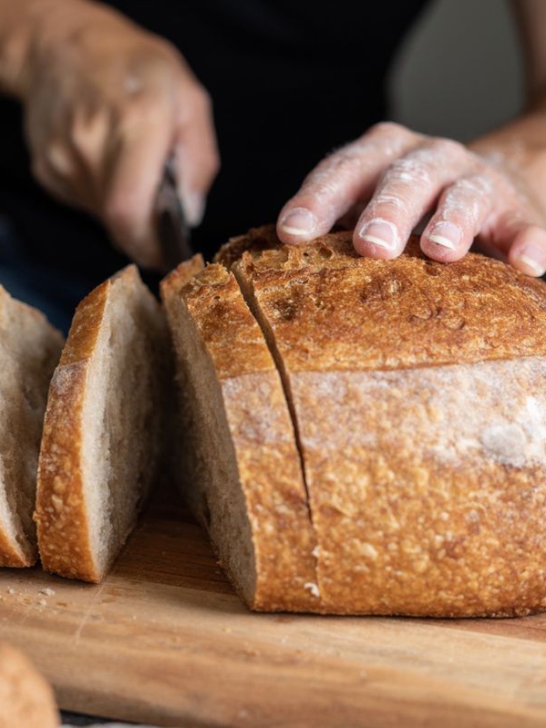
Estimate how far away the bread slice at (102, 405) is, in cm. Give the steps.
Endpoints: (130, 265), (78, 579)
Real span ≈ 10.3 cm
Span in the image = √((130 - 78)² + (579 - 265)²) = 318 px
Focal length ≈ 1860 px
Distance = focal length · real span / span in the image = 1860 · 10.3 / 318 = 60.2 cm
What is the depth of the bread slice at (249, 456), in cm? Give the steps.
Endpoints: (200, 257), (265, 610)
Real span ≈ 10.7 cm
Span in the image = √((265 - 200)² + (610 - 257)²) = 359 px
Distance = focal length · real span / span in the image = 1860 · 10.7 / 359 = 55.4 cm
